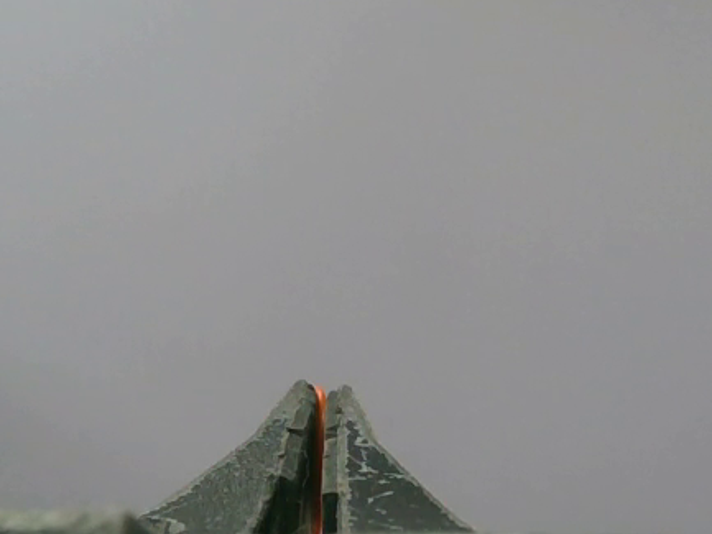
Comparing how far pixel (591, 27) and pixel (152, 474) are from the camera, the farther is pixel (591, 27).
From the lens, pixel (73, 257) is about 619 mm away.
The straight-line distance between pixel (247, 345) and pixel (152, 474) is 147 mm.
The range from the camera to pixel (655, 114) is 766 mm.
